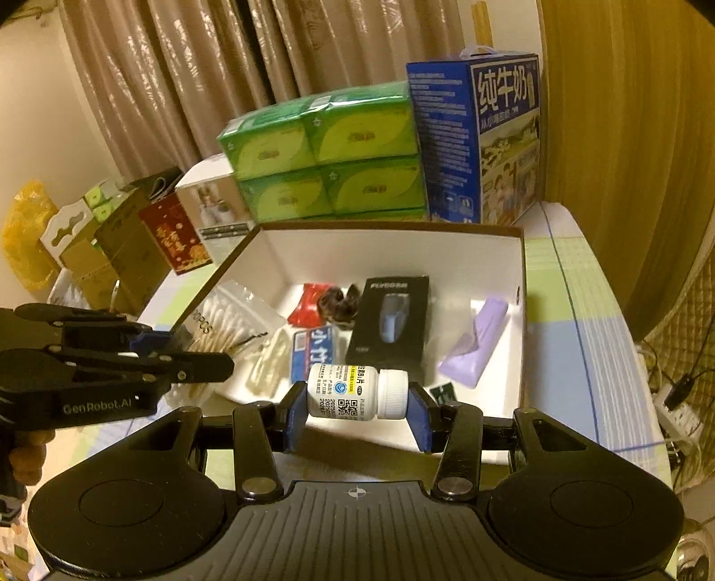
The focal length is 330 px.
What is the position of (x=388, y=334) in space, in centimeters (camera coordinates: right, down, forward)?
(3.3, 2.6, 34.4)

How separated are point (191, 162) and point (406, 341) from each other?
143.2cm

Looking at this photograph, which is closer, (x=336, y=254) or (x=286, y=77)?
(x=336, y=254)

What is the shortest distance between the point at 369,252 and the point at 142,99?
1531 mm

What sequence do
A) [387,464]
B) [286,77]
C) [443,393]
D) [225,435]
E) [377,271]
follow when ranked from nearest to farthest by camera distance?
[225,435] < [387,464] < [443,393] < [377,271] < [286,77]

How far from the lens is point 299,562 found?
3.8cm

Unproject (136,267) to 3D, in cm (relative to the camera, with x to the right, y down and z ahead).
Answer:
(-81.2, -15.4, 104.0)

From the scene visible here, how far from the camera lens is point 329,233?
40.1 cm

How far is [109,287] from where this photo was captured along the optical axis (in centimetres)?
96.1

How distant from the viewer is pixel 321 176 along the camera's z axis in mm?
421

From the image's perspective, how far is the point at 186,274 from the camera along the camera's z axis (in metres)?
0.593

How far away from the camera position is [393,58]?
2.974 ft

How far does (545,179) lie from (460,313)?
334 millimetres

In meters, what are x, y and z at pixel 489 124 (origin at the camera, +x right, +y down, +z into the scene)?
(0.162, -0.225, 0.337)

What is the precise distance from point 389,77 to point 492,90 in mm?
865

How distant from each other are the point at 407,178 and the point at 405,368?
0.794 feet

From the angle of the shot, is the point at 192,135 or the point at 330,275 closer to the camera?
the point at 330,275

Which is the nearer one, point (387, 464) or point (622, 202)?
point (387, 464)

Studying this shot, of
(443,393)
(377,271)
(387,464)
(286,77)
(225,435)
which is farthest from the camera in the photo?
(286,77)

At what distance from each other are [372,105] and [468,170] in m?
0.139

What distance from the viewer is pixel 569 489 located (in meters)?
0.049

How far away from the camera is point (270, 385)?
1.111ft

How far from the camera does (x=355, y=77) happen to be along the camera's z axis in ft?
3.365
